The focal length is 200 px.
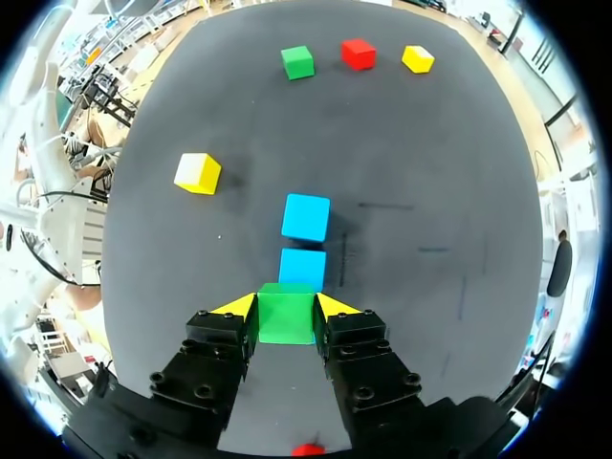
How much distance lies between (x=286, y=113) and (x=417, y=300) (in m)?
0.221

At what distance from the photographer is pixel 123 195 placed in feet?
0.688

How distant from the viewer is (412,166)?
0.529ft

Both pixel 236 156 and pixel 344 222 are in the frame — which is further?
pixel 236 156

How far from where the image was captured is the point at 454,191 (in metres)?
0.151

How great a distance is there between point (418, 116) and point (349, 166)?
0.111 meters

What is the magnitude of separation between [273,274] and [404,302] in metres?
0.118

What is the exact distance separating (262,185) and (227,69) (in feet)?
0.651

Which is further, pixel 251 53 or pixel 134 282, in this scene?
pixel 251 53

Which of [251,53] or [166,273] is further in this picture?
[251,53]

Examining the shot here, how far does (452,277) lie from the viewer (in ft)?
0.460

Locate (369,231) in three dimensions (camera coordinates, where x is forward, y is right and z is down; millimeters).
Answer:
(160, 65, 8)

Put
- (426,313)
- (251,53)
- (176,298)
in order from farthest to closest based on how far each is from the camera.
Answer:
1. (251,53)
2. (176,298)
3. (426,313)

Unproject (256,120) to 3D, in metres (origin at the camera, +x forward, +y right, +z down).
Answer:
(0.191, -0.036, -0.106)

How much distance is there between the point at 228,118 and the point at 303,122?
3.41 inches

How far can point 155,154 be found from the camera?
20.9cm

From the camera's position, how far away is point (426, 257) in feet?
0.486

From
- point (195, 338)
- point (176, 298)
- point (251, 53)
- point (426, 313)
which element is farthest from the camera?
point (251, 53)

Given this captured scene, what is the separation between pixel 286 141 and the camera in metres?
0.183

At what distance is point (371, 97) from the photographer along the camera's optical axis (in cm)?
17.8

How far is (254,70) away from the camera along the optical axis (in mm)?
207

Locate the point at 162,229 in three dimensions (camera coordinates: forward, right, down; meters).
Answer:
(0.189, -0.142, 0.008)

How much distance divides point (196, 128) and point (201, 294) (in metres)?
0.185
